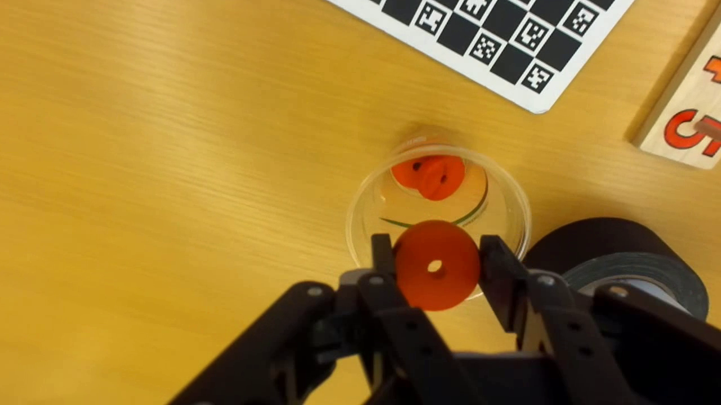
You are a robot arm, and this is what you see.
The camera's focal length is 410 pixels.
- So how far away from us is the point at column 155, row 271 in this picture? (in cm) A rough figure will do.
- The range from the camera to the point at column 155, row 271 is 39 cm.
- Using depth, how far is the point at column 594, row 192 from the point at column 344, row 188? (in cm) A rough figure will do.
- Straight-line distance, the point at column 594, row 192 to the point at column 344, row 188: 19 cm.
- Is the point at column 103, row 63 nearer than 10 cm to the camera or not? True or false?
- false
